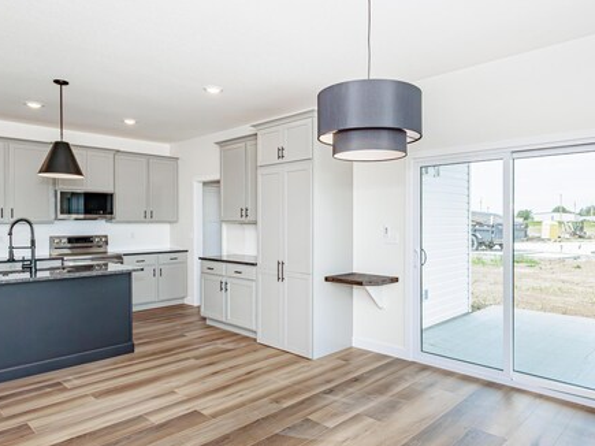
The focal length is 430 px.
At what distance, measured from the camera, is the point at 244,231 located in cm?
657

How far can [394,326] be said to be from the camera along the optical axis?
4397 millimetres

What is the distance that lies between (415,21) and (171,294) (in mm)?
5645

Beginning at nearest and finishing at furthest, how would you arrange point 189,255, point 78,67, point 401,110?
point 401,110
point 78,67
point 189,255

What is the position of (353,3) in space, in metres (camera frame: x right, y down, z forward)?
(0.36, -1.39, 2.71)

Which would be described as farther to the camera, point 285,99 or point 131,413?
point 285,99

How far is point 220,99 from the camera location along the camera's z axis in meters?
4.90

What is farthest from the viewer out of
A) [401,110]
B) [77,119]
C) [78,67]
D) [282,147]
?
[77,119]

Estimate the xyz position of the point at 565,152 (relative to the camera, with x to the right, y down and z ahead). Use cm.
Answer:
(212, -56, 324)

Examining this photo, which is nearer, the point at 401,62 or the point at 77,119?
the point at 401,62

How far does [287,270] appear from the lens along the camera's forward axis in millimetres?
4711

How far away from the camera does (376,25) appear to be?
3009 millimetres

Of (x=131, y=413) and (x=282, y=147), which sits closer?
(x=131, y=413)

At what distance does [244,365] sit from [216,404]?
89 cm

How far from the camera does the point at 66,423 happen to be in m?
3.13

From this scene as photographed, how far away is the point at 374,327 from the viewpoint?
460cm

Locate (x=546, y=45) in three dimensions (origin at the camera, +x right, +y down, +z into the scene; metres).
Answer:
(1.95, -1.38, 3.22)

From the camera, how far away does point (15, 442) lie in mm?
2890

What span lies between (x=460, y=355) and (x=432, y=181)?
66.0 inches

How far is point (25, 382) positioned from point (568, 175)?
4903 millimetres

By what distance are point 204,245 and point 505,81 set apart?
5.11 m

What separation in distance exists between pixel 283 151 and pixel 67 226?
3798 mm

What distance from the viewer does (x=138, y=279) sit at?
22.2 feet
